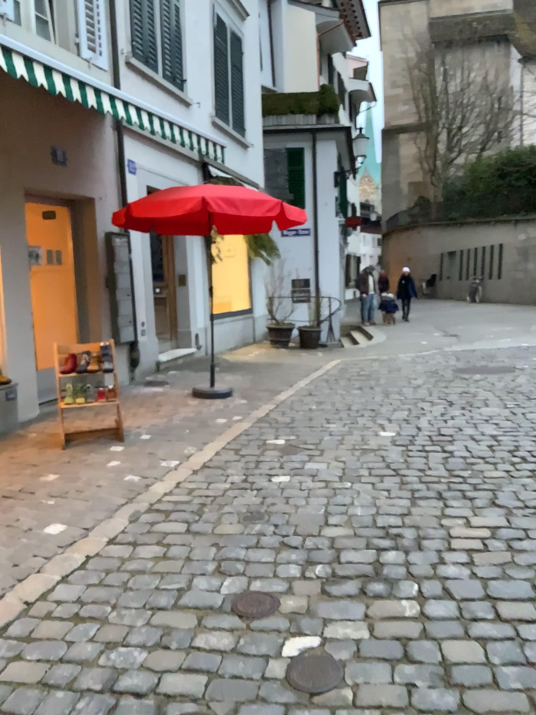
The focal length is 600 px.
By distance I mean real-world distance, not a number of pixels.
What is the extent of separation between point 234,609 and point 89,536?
1043mm

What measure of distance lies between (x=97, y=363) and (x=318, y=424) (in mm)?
1862

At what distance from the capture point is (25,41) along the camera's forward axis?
3.40m

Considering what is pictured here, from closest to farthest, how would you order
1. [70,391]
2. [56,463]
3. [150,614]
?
[150,614] < [56,463] < [70,391]

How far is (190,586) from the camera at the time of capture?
256cm

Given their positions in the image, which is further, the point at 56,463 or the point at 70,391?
the point at 70,391

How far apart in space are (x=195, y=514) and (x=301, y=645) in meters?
1.31

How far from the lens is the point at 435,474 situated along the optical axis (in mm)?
3707

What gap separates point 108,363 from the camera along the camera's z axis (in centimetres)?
485

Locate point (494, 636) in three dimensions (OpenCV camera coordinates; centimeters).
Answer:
(79, 100, 208)

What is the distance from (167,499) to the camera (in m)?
3.52

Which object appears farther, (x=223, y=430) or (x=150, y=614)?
(x=223, y=430)

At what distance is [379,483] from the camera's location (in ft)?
11.9

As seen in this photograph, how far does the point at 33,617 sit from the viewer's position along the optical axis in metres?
2.38

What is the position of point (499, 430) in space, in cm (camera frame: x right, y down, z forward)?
(178, 61, 457)

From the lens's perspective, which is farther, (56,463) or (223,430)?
(223,430)

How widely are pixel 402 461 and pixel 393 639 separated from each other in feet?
6.49

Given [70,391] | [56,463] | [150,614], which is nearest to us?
[150,614]

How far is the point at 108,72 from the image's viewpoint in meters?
4.50

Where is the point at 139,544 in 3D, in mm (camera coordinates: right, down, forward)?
(-632, 967, 2969)

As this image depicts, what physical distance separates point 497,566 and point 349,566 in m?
0.62

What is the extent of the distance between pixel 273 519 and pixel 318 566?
1.85ft

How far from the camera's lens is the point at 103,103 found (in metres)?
4.23
